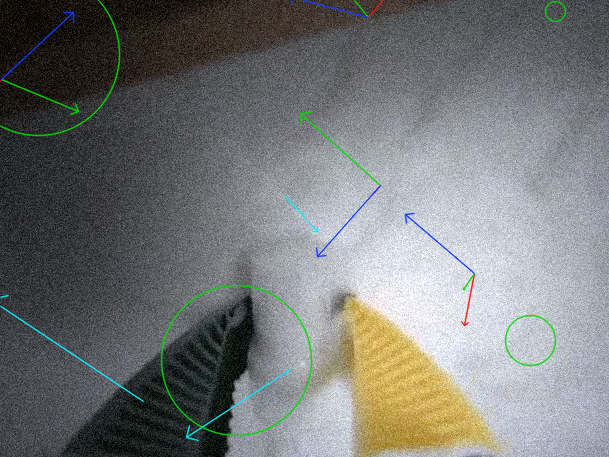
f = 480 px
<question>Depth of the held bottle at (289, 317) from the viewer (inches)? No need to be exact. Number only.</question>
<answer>5</answer>
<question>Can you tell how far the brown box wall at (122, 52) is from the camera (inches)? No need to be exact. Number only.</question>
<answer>4</answer>
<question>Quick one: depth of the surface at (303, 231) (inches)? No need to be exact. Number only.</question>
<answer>5</answer>
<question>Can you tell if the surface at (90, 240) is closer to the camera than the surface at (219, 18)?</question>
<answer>No.</answer>
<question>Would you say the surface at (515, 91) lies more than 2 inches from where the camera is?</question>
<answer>Yes.</answer>
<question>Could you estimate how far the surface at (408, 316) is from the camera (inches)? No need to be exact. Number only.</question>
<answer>5</answer>
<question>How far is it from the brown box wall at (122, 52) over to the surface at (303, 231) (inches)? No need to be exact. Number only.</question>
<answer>2</answer>
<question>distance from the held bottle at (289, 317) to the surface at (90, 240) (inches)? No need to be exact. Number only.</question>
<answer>2</answer>
